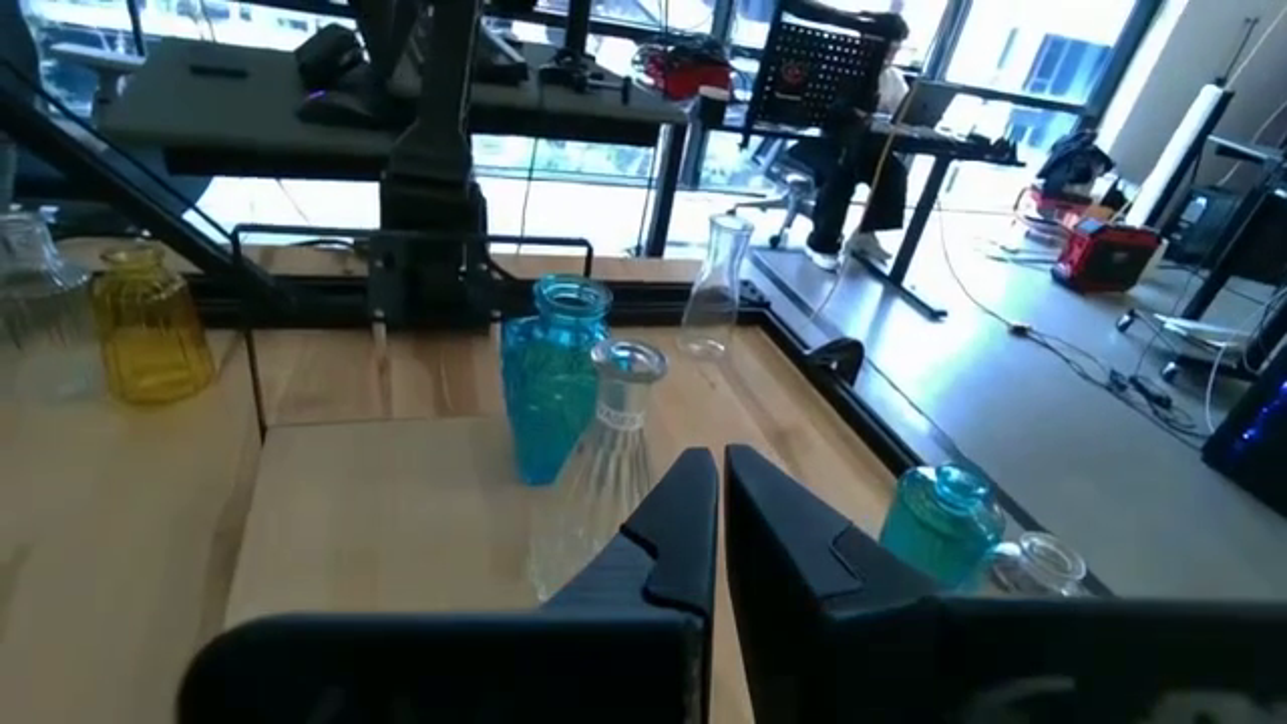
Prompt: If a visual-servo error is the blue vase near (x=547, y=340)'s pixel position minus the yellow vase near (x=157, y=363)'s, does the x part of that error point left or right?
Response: Right.

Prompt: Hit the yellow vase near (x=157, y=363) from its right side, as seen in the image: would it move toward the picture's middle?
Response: No.

